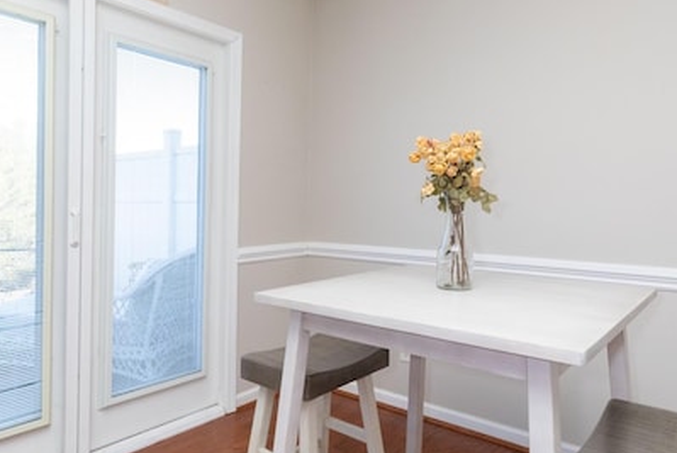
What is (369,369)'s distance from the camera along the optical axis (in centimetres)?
172

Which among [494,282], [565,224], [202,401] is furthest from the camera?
[202,401]

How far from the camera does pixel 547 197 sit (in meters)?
2.23

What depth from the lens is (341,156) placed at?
296cm

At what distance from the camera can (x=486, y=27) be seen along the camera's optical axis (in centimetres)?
238

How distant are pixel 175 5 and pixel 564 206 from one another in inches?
79.5

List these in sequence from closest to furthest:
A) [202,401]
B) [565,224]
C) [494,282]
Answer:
1. [494,282]
2. [565,224]
3. [202,401]

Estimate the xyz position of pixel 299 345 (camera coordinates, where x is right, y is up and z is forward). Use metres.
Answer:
(-0.11, -0.33, 1.43)

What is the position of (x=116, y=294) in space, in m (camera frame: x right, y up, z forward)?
(-0.99, -0.30, 2.24)

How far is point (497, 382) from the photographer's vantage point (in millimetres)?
2399

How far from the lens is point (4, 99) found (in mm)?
1861

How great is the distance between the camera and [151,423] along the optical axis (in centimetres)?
240

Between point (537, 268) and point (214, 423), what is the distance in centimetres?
175

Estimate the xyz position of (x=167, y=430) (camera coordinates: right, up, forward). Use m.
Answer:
(-0.81, -0.96, 2.43)

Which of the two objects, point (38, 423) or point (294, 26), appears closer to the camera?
point (38, 423)

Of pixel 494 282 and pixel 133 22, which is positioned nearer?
pixel 494 282

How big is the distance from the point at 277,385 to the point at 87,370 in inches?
38.8

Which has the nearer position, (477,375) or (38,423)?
(38,423)

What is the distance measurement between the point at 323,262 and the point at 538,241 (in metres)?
1.29

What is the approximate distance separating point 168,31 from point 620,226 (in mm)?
2201

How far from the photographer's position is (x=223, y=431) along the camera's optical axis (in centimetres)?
249

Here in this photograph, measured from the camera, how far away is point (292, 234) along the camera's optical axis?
3.06m

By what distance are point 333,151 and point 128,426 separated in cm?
178
